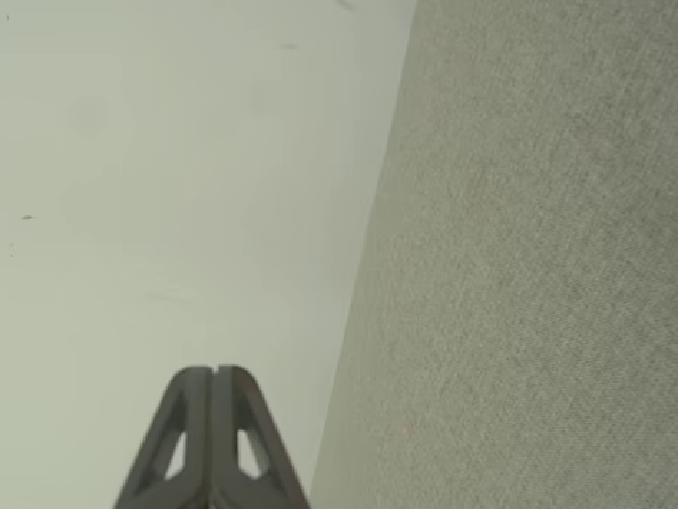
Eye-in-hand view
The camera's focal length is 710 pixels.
distance from camera to point (63,313) - 60.5cm
straight-line distance point (634,12) to point (277,56) - 35.4cm
camera-nearest of point (158,46) and point (482,466) - point (482,466)
point (634,12) observed depth - 20.1cm
range point (569,132) to point (482,466) - 12.2cm
distance between point (230,106) and point (63,313) - 24.0cm
